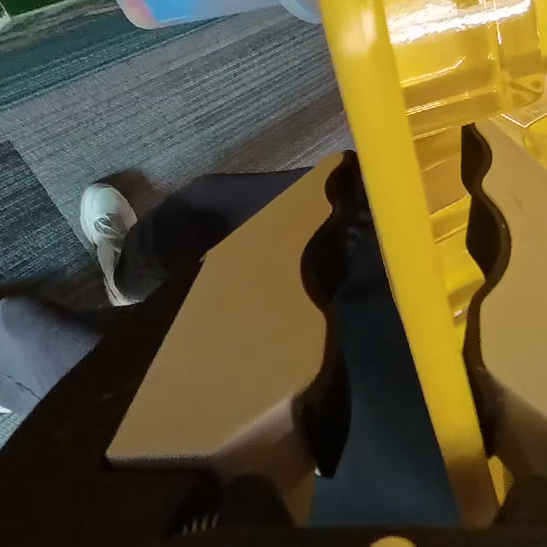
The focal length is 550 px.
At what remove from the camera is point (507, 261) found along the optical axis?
0.282 ft

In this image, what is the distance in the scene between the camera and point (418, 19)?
0.419 ft

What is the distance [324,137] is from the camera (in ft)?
5.42

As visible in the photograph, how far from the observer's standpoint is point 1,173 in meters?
1.22

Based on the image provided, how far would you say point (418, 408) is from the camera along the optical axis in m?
0.31
